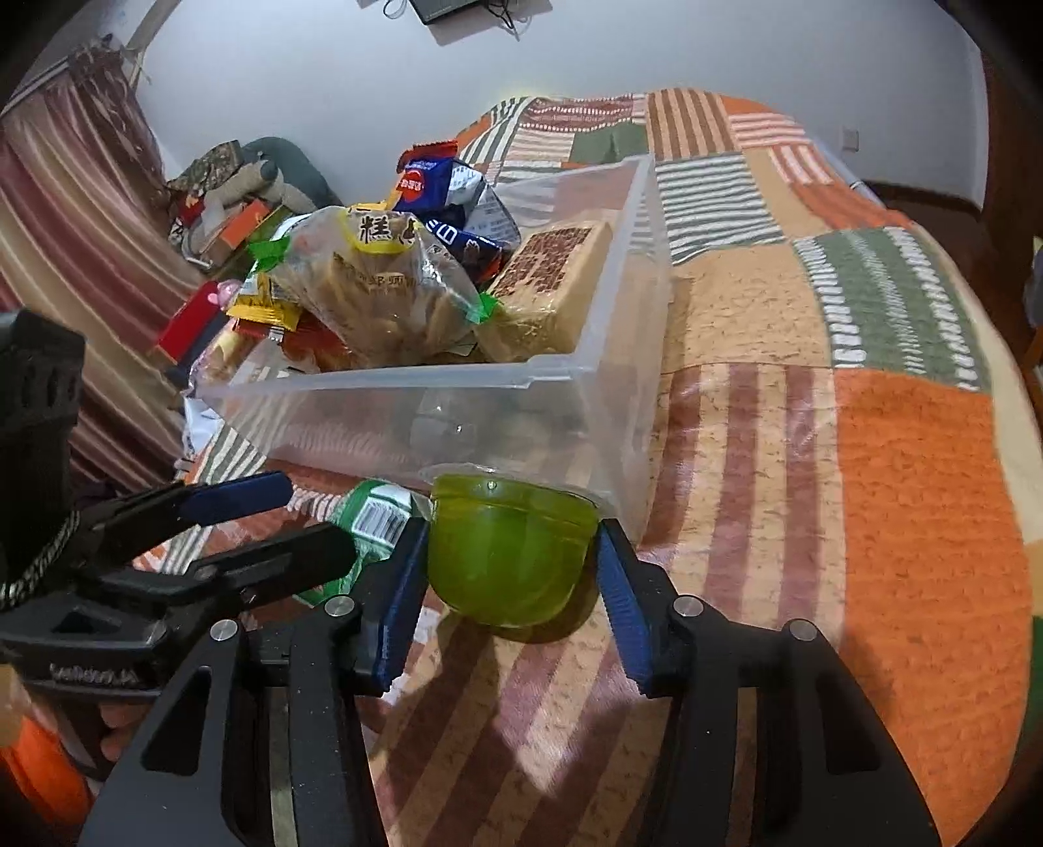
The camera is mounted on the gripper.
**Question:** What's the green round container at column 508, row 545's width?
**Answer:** I'd say 0.043 metres.

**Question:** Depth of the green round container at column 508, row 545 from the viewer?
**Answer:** Close to 0.101 metres.

